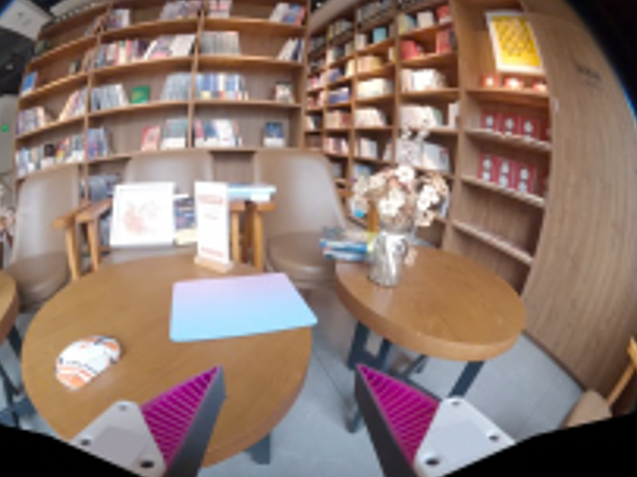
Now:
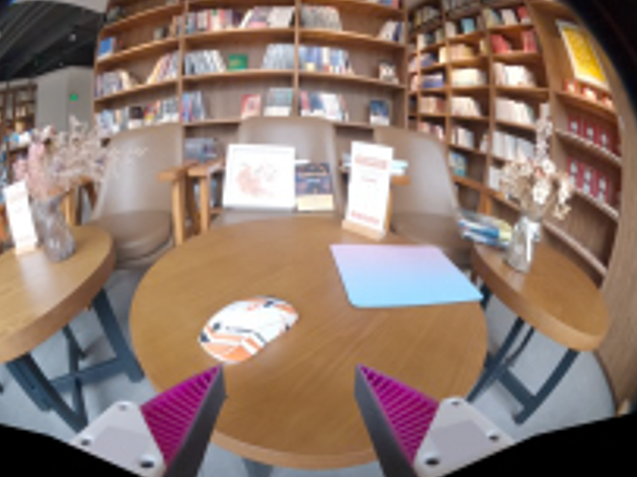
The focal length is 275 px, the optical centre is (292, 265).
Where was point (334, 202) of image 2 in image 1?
hidden
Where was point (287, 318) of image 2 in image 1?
[109, 353]
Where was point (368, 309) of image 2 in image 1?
[184, 342]
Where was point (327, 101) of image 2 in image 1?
[221, 128]
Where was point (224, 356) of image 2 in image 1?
[69, 382]
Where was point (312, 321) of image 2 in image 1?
[134, 355]
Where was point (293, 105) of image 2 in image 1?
[187, 135]
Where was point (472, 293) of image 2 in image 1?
[306, 318]
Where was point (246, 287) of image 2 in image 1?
[95, 327]
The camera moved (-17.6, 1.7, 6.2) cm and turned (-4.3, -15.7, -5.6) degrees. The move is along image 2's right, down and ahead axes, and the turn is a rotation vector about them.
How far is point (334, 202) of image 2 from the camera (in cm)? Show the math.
Match in image 1: hidden, so can't triangulate
Depth ~ 109.1 cm
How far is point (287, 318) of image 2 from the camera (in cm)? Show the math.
Match in image 1: (109, 353)
Lens distortion: too large to triangulate
Depth ~ 33.9 cm
